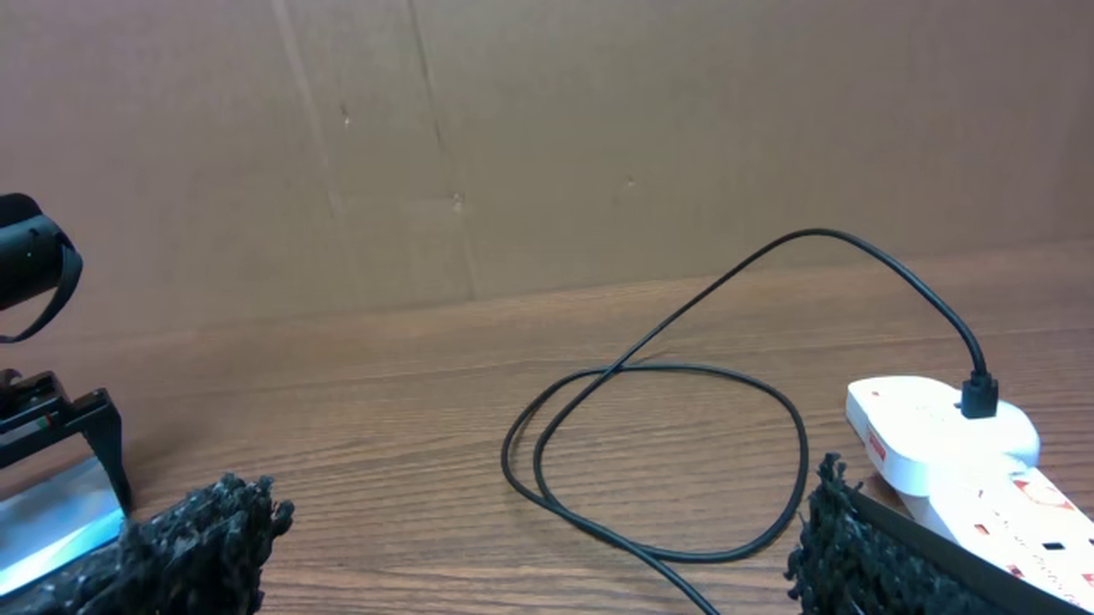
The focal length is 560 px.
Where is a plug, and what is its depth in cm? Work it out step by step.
Location: (982, 385)
Edge pixels: (979, 373), (979, 417)
Size in the image = 417 − 373 = 44 px
Actual size ≈ 2.2 cm
Depth = focal length × actual size / size in the image = 560 × 2.2 / 44 = 28.0 cm
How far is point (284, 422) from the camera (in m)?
0.484
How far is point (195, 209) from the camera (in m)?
0.659
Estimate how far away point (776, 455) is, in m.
0.351
